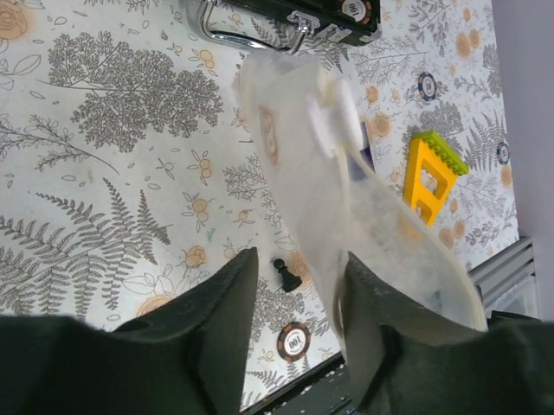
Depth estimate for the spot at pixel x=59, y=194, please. Roughly 11 inches.
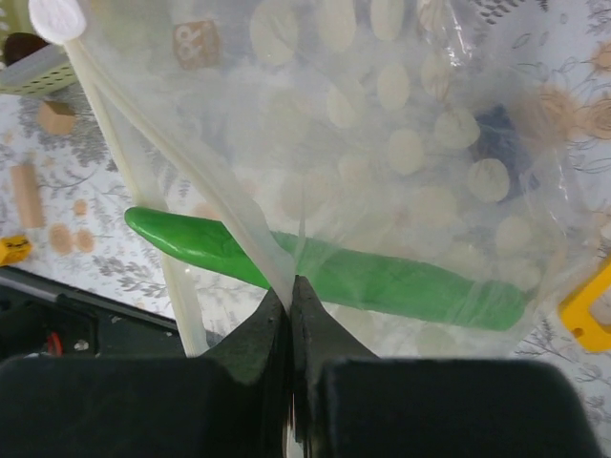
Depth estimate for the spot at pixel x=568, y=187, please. Roughly 11 inches.
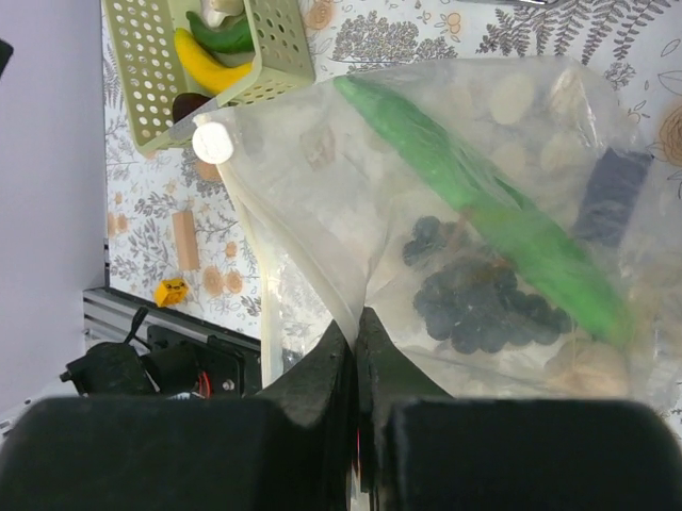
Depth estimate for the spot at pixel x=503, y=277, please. Roughly 10 inches.
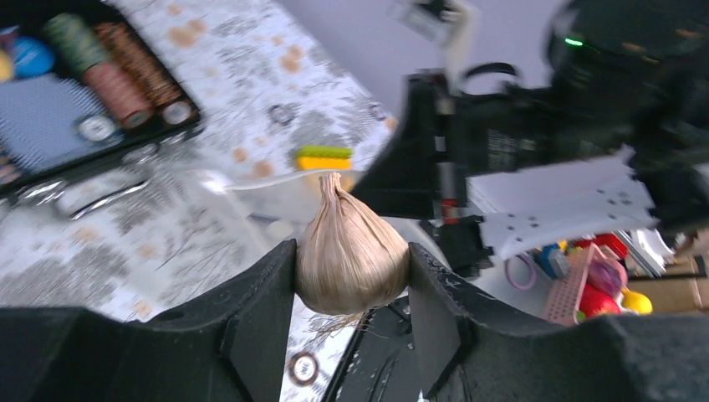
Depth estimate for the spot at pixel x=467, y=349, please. Roughly 3 inches.
